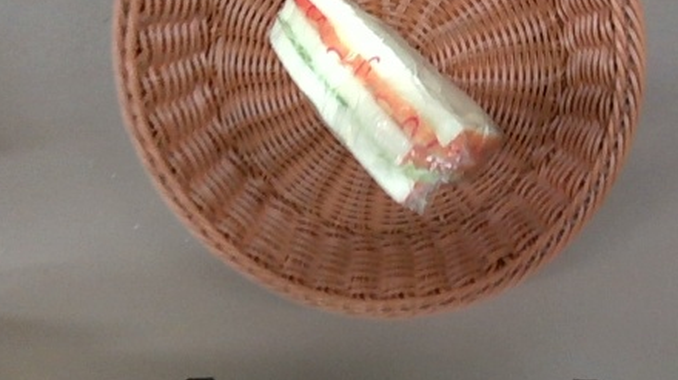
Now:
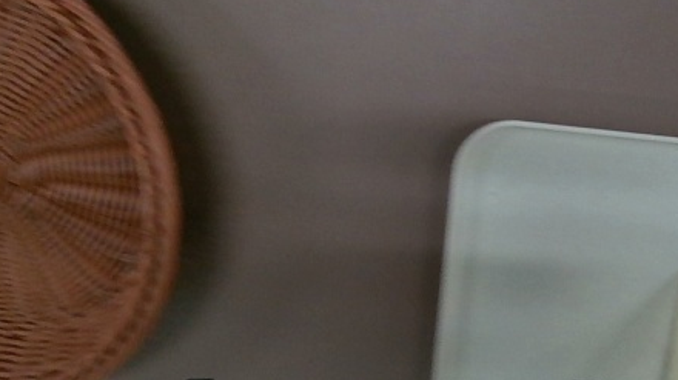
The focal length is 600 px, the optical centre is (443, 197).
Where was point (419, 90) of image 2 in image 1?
out of view
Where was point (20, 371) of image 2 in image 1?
[465, 269]
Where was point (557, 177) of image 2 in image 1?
out of view
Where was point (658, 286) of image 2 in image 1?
out of view
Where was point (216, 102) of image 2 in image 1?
out of view
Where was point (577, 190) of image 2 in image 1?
out of view
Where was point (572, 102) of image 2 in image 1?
out of view
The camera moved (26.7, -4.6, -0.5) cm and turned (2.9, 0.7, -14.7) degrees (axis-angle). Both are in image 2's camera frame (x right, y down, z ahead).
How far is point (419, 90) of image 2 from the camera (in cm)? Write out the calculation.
Match in image 1: out of view, so can't triangulate
Estimated depth ≈ 35.5 cm
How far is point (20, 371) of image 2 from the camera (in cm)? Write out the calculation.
Match in image 1: (465, 269)
Lens distortion: small
With the camera's turn undone = (465, 269) rotated by (-2.9, -0.7, 14.7) degrees = (435, 302)
Parallax in x = 435 − 20 = 415 px
Pixels from centre = 435 − 443 = -8 px
Depth = (focal length × move right − pixels from centre × move ahead) / parallax = (600 × 26.7 − (-8) × (-0.5)) / 415 = (16020 − 4) / 415 = 16016 / 415 = 38.6 cm
